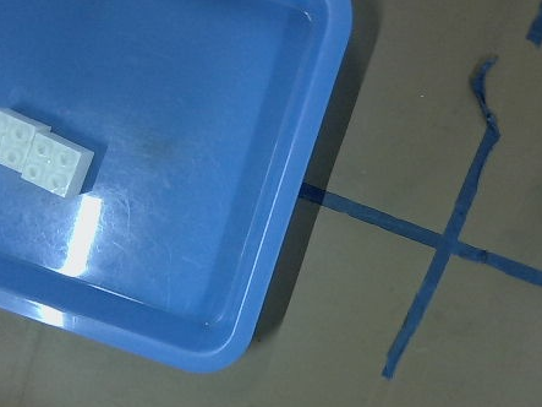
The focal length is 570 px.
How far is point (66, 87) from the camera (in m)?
0.38
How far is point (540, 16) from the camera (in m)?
0.35
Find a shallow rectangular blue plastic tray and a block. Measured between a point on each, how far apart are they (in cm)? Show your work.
Shallow rectangular blue plastic tray: at (182, 57), depth ≈ 36.7 cm
Block: at (58, 163), depth ≈ 36.6 cm
Difference across the image ≈ 10.6 cm
Depth difference = 36.7 - 36.6 = 0.1 cm
Total distance = sqrt(difference across the image^2 + depth difference^2) = sqrt(10.6^2 + 0.1^2) = 10.6 cm
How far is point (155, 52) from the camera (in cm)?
36.8
